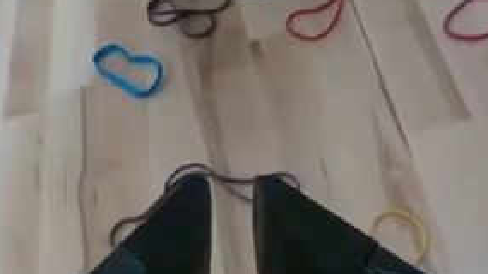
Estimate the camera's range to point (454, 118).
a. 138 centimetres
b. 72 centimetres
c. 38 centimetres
c

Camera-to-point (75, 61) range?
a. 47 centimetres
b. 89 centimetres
a

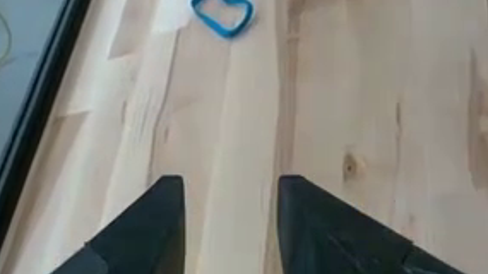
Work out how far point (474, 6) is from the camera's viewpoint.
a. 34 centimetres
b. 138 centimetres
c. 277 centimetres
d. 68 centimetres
a

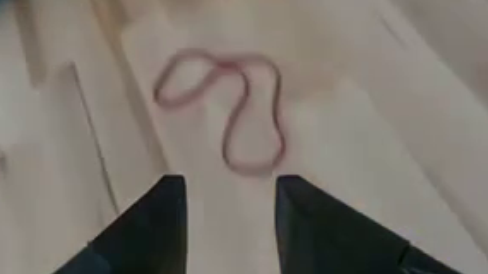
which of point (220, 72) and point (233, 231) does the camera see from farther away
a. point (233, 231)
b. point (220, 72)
b

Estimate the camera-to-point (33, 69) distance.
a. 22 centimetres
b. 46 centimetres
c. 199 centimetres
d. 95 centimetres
b

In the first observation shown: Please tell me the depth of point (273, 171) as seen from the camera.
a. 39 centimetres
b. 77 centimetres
a

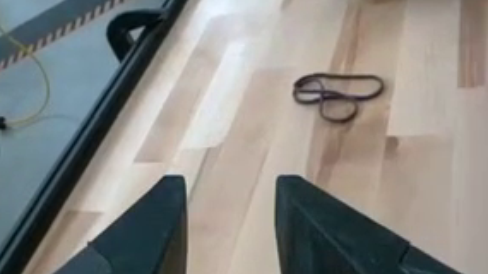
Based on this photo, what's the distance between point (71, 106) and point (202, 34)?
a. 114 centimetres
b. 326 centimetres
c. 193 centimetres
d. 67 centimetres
c

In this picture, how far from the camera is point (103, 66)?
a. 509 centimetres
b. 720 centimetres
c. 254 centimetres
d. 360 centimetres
c

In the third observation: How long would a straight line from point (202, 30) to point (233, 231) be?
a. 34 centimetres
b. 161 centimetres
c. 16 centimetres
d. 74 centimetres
c

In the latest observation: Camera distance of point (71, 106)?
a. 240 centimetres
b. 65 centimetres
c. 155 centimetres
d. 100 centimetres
a

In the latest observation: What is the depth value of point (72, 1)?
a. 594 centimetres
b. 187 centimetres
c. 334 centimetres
c

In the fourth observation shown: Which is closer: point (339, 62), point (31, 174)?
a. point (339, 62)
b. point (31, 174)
a

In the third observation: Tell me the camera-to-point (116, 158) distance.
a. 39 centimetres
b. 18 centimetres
a

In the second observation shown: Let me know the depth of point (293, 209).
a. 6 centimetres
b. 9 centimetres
b

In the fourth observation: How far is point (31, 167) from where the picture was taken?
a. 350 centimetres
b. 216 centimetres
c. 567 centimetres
b

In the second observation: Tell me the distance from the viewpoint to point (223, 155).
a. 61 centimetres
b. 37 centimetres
b

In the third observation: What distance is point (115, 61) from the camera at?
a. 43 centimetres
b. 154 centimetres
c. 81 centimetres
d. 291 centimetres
a

